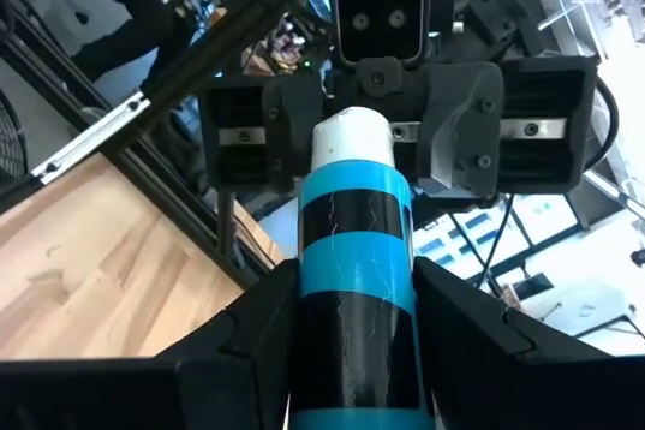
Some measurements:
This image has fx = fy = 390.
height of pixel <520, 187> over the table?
roughly 38.7 centimeters
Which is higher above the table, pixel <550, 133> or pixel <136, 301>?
pixel <550, 133>
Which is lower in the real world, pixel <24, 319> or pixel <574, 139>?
pixel <24, 319>
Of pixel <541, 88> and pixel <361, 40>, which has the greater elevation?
pixel <541, 88>
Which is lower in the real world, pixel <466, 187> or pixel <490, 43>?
pixel <466, 187>
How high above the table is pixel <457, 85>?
roughly 38.4 centimeters
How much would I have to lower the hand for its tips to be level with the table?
roughly 33.0 centimeters
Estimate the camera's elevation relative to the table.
roughly 36.5 centimeters
